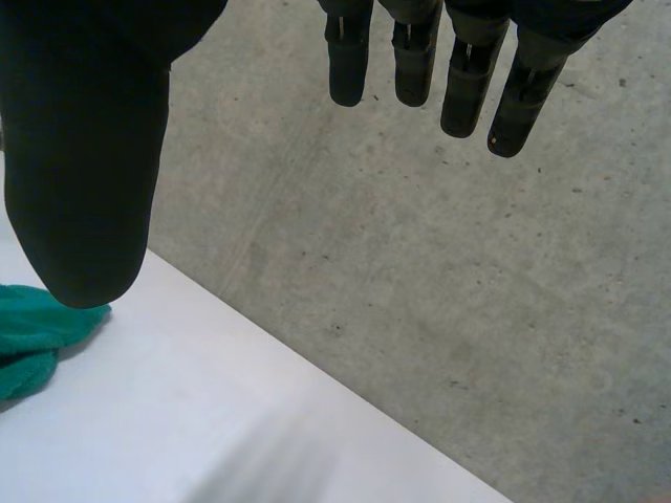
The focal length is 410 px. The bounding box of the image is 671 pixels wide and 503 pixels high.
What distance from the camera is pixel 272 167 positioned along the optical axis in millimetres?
692

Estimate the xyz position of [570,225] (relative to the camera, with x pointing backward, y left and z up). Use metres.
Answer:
(-0.583, -0.340, 0.032)

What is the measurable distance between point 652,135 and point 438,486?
1.839ft

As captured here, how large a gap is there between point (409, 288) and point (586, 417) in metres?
0.317

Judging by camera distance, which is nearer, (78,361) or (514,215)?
(78,361)

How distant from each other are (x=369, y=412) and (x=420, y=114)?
46.9cm

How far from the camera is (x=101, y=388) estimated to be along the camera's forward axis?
41.9 cm

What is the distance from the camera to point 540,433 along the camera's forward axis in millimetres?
618

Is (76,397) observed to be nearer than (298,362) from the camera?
Yes

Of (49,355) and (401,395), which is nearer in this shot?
(49,355)

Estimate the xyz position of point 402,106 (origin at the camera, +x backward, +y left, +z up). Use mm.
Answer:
(-630, -107, 217)

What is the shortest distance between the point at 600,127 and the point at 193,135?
635mm

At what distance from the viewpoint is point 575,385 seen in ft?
1.970

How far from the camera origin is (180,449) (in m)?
0.403

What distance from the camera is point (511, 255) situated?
1.991 feet

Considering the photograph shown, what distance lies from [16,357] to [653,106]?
2.581 feet

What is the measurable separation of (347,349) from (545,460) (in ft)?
1.122

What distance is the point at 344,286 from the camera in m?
0.676

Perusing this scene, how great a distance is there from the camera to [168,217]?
75.2 centimetres

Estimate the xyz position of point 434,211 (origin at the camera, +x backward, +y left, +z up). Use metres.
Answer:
(-0.630, -0.156, 0.056)

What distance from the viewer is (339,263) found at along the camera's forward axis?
0.676 m
